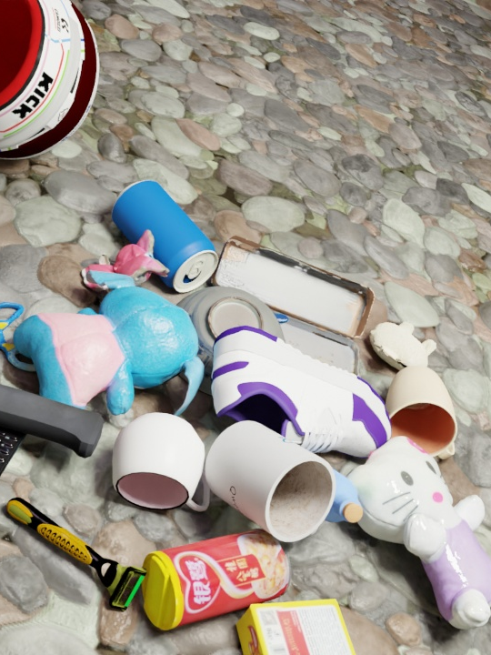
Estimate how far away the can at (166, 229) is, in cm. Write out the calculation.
Endpoints: (125, 189), (205, 283)
Actual span ≈ 16.0 cm
Span in pixels = √((205 - 125)² + (283 - 189)²) = 123 px
Focal length ≈ 830 px
Distance = focal length × actual span / span in pixels = 830 × 16.0 / 123 = 108.0 cm
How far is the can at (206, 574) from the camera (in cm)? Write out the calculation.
Endpoints: (142, 597), (286, 555)
Actual span ≈ 13.6 cm
Span in pixels = √((286 - 142)² + (597 - 555)²) = 150 px
Distance = focal length × actual span / span in pixels = 830 × 13.6 / 150 = 75.3 cm
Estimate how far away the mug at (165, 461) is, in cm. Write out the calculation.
Endpoints: (160, 412), (160, 509)
Actual span ≈ 9.6 cm
Span in pixels = 509 - 412 = 97 px
Distance = focal length × actual span / span in pixels = 830 × 9.6 / 97 = 82.1 cm
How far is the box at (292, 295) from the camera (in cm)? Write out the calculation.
Endpoints: (214, 273), (366, 332)
Actual span ≈ 21.1 cm
Span in pixels = √((366 - 214)² + (332 - 273)²) = 163 px
Distance = focal length × actual span / span in pixels = 830 × 21.1 / 163 = 107.4 cm
